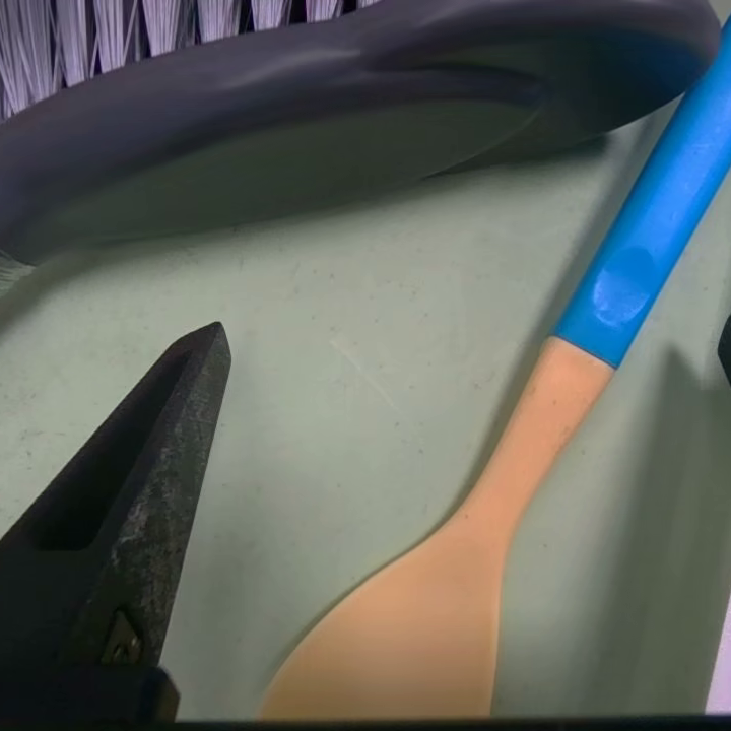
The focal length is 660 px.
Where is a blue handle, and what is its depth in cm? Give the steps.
Location: (721, 108)
Opposite edges: (650, 158), (714, 194)
Size in the image = √((714 − 650)² + (194 − 158)²) = 73 px
Actual size ≈ 1.4 cm
Distance = focal length × actual size / size in the image = 660 × 1.4 / 73 = 12.7 cm
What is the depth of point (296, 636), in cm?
13.3
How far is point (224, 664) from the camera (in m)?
0.132
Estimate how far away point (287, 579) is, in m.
0.134
